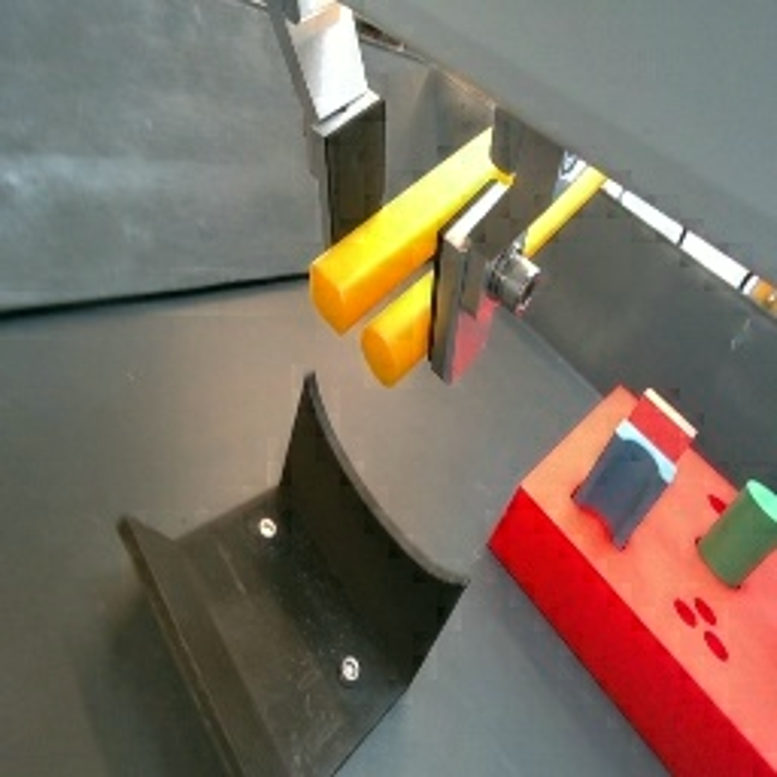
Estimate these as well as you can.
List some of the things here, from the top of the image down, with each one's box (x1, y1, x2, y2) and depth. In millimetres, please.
1. black curved bracket: [118, 376, 467, 777]; 250 mm
2. red block with holes: [489, 388, 777, 777]; 274 mm
3. green cylinder: [698, 480, 777, 589]; 321 mm

